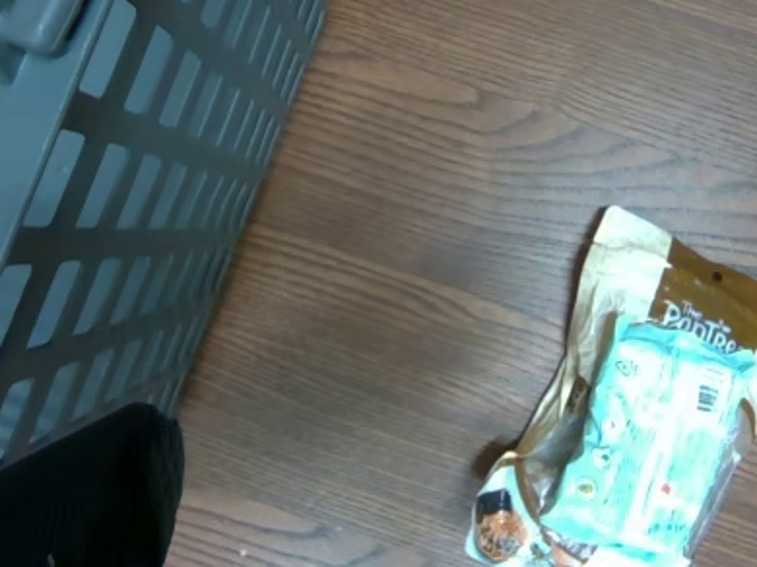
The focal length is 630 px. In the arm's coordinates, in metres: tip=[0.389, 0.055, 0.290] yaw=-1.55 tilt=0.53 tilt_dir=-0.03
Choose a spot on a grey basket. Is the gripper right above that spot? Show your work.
Grey basket: at (109, 92)
Spot straight below the gripper: (455, 308)
Gap right in the image ≈ -0.099 m
Gap up in the image ≈ 0.073 m
Image right, in the arm's axes = (cos(yaw), sin(yaw)) = (cos(-1.55), sin(-1.55)) = (0.021, -1.000)
Image up, in the arm's axes = (-sin(yaw), cos(yaw)) = (1.000, 0.021)
Move = gap right × image right + gap up × image up = -0.099 × (0.021, -1.000) + 0.073 × (1.000, 0.021) = (0.071, 0.101) m
Goal = tip + move = (0.389, 0.055) + (0.071, 0.101) = (0.460, 0.156) m
Length of the move = √(0.071² + 0.101²) = 0.123 m
Lined up (within 0.02 m)? 0.123 ≥ 0.02, so no
